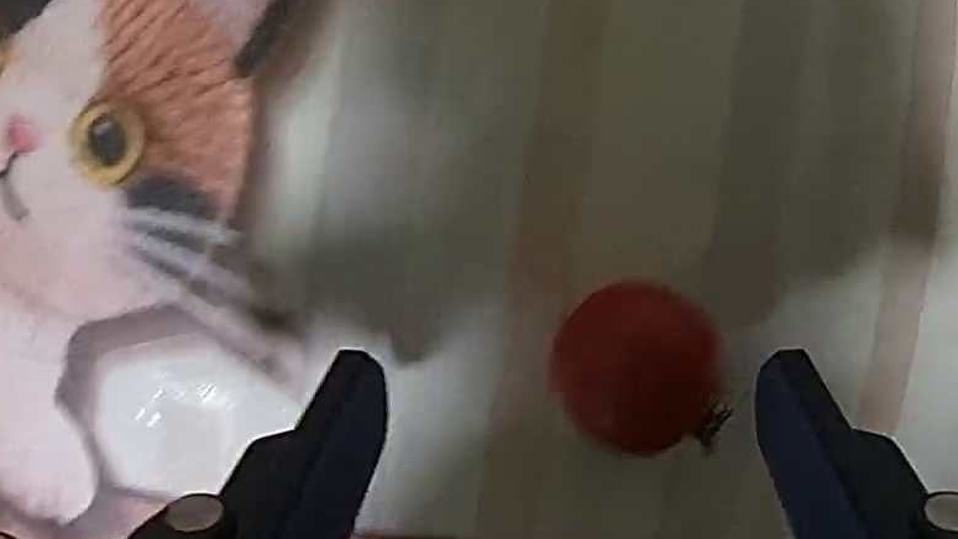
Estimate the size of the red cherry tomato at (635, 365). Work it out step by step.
Actual size ≈ 3.2 cm
Opposite edges: (624, 282), (648, 457)
Size in the image = √((648 − 624)² + (457 − 282)²) = 177 px
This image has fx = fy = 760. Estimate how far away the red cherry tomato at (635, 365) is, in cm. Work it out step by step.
Distance from the camera = focal length × actual size / size in the image = 760 × 3.2 / 177 = 13.7 cm
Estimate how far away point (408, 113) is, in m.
0.140
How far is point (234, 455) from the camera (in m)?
0.135
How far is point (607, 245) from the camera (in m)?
0.149
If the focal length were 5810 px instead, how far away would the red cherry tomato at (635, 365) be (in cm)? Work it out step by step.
Distance from the camera = focal length × actual size / size in the image = 5810 × 3.2 / 177 = 105.0 cm
